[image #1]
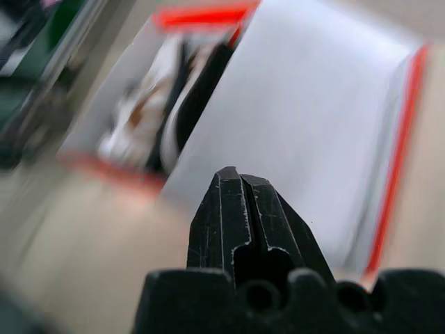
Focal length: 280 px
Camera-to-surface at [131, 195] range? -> about 30.4cm
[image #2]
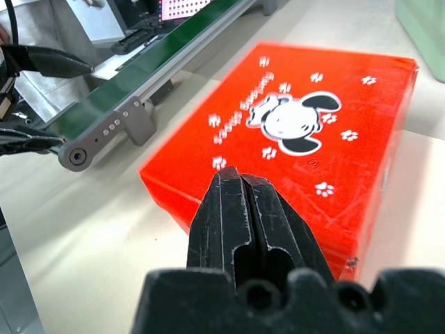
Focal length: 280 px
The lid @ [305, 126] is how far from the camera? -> about 18.0cm
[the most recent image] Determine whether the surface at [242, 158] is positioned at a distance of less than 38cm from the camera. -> yes
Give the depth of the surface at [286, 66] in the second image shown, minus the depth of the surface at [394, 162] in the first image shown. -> 3.3cm
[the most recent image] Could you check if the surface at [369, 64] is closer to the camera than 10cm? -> no
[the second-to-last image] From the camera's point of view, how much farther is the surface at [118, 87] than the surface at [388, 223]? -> about 12.0cm
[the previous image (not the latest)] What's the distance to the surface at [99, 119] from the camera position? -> about 29.1cm
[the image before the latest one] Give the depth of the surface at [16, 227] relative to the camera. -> about 35.4cm
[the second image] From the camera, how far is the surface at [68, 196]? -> about 36.1cm
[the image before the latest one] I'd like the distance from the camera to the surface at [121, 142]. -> about 26.3cm
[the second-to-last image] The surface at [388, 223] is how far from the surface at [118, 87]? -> about 28.7cm
